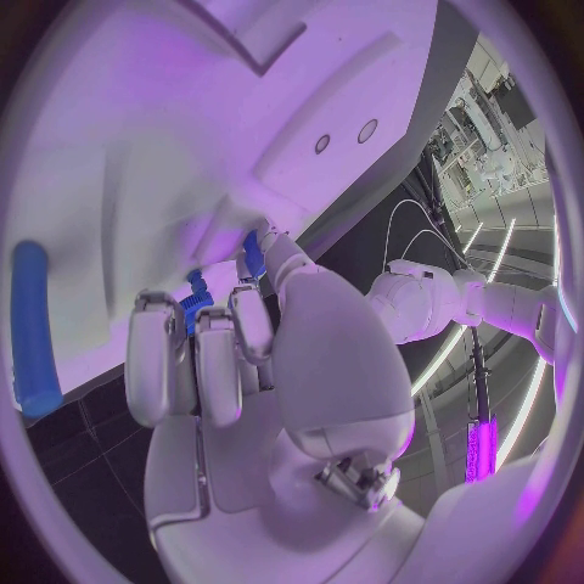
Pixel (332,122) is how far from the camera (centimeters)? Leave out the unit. 7.5
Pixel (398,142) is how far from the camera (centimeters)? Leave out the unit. 15.9
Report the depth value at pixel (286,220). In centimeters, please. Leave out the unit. 15.7
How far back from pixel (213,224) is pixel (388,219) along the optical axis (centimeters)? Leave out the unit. 47.1
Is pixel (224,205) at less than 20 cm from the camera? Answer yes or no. yes
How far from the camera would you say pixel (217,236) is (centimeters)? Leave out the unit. 10.4
